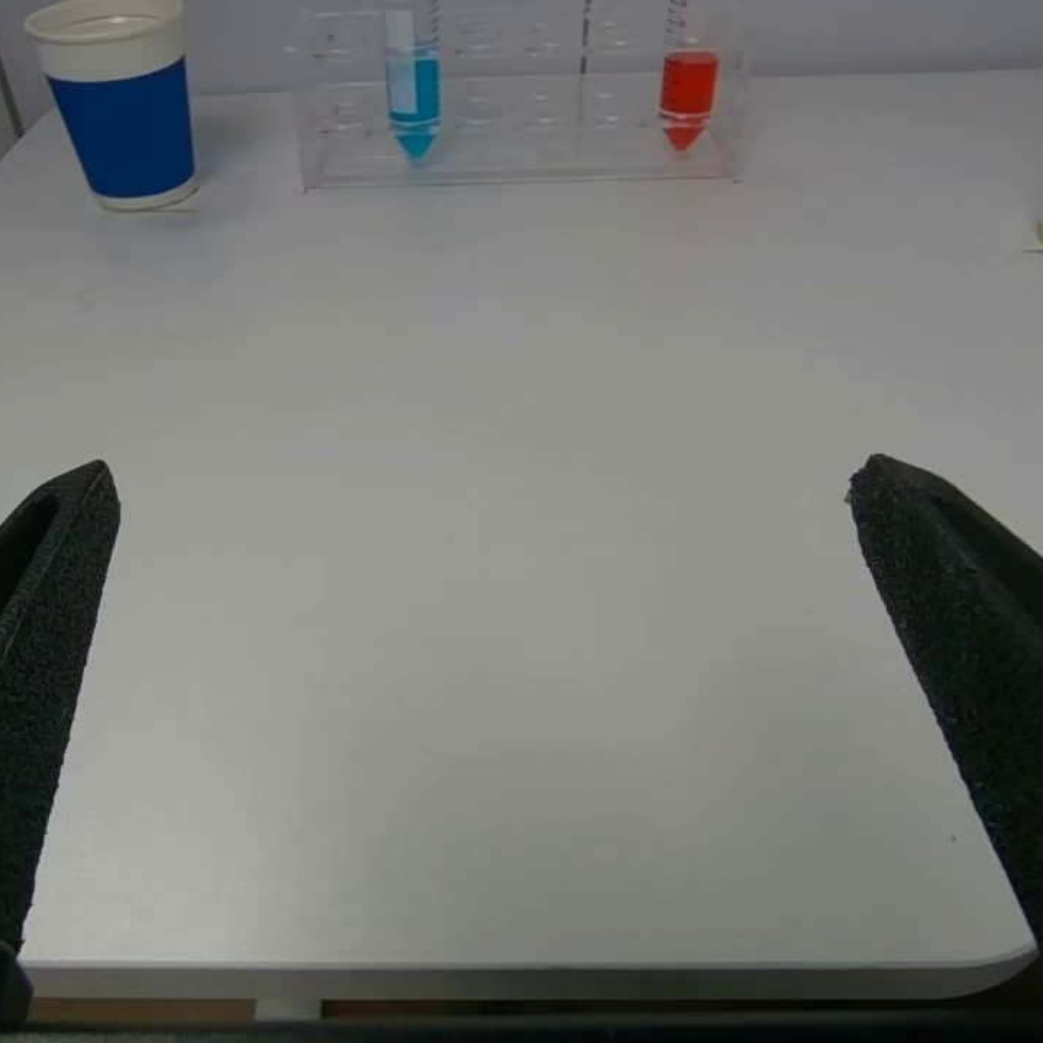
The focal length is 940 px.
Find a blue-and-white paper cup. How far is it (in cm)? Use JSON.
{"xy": [113, 45], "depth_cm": 44.7}
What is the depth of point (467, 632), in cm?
28.1
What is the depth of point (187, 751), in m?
0.255
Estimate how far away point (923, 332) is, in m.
0.390
